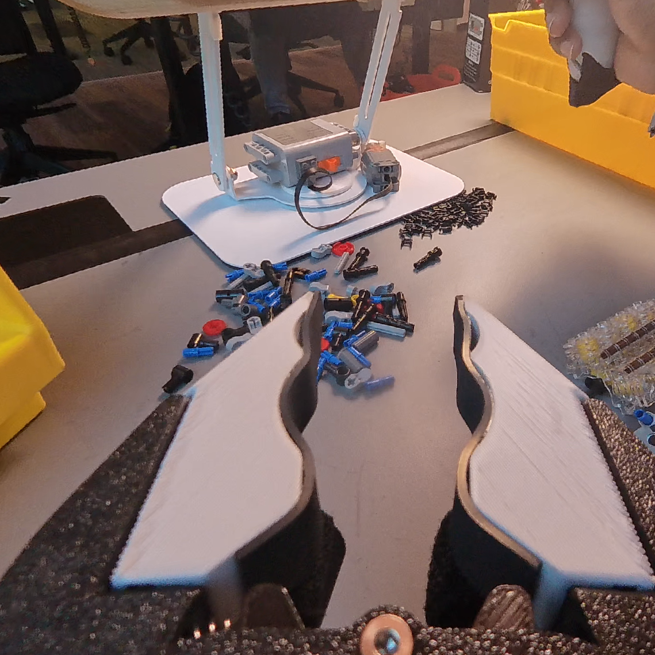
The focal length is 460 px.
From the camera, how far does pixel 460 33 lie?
2.704m

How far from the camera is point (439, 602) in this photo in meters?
0.157

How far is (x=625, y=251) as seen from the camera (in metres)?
0.318

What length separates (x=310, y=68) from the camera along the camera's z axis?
3.204 meters

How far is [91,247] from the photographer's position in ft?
1.217

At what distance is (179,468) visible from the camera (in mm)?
82

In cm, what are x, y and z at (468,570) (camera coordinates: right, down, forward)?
(2.4, 4.1, 7.2)

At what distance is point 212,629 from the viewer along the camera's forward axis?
63 mm

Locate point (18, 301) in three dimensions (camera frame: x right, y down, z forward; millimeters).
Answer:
(-122, -10, 211)

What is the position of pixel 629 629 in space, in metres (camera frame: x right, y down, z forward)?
(0.037, 0.037, 0.050)

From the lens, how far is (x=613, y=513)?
64 millimetres

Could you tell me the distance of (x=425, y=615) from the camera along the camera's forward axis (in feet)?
0.510
